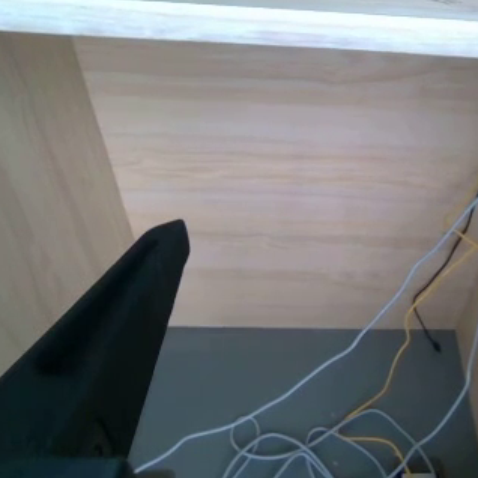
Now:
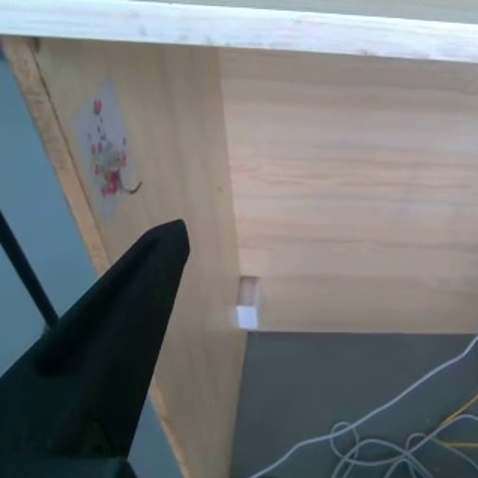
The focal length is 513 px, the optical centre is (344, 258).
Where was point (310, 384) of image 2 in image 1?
[218, 377]
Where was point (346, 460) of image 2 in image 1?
[243, 454]
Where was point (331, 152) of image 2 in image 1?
[207, 144]
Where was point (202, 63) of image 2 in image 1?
[36, 53]
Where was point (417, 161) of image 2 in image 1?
[295, 153]
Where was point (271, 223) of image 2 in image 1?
[163, 215]
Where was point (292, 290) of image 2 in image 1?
[199, 284]
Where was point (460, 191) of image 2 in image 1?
[346, 183]
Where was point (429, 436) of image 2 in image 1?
[330, 431]
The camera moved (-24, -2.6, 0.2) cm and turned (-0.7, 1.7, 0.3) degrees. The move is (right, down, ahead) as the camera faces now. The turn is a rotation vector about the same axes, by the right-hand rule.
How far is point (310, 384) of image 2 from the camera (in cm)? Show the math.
Match in image 1: (218, 377)
Lens distortion: small
With the camera's turn undone = (218, 377) rotated by (0.7, -1.7, -0.3) degrees = (203, 372)
Disparity in x = 203 - 310 = -107 px
Pixels from centre = 203 - 344 = -141 px
Depth = (focal length · move right - pixels from centre · move ahead) / disparity = (513 · (-24) - (-141) · 0.2) / (-107) = (-12312 - (-28.2)) / (-107) = -12283.8 / (-107) = 114.8 cm
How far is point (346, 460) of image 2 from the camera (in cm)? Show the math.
Match in image 1: (243, 454)
Lens distortion: small
With the camera's turn undone = (243, 454) rotated by (0.7, -1.7, -0.3) degrees = (229, 449)
Disparity in x = 229 - 346 = -117 px
Pixels from centre = 229 - 344 = -115 px
Depth = (focal length · move right - pixels from centre · move ahead) / disparity = (513 · (-24) - (-115) · 0.2) / (-117) = (-12312 - (-23)) / (-117) = -12289 / (-117) = 105.0 cm
